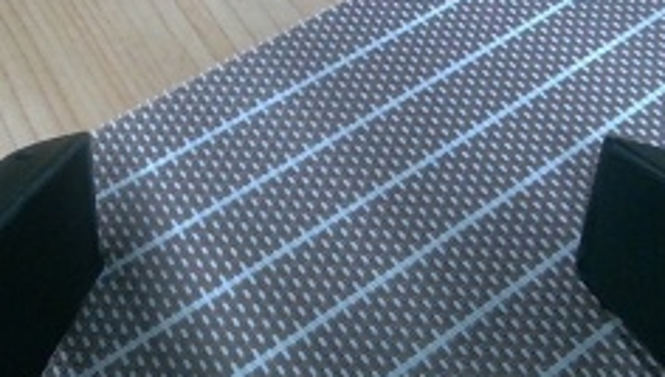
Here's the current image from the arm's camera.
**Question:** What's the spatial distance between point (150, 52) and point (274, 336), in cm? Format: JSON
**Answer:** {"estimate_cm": 6.0}

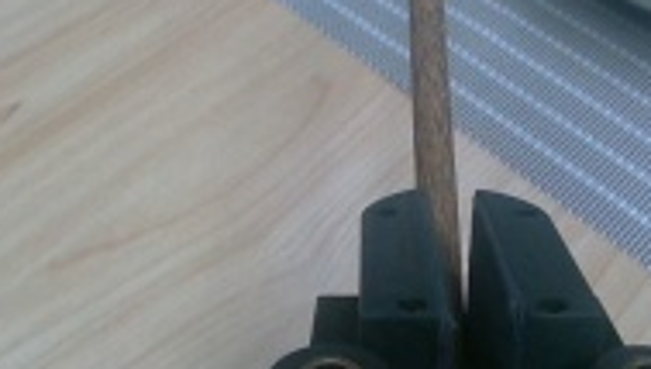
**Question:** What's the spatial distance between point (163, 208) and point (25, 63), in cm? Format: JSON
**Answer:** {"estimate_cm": 7.7}

